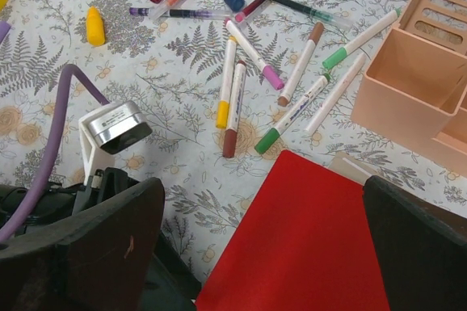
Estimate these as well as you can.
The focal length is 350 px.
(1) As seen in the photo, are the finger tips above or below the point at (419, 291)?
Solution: Above.
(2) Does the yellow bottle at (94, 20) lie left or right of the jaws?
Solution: Left.
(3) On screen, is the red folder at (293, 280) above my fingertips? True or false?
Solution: False.
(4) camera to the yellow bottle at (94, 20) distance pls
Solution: 456 mm.
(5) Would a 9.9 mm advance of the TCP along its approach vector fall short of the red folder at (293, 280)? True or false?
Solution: True.
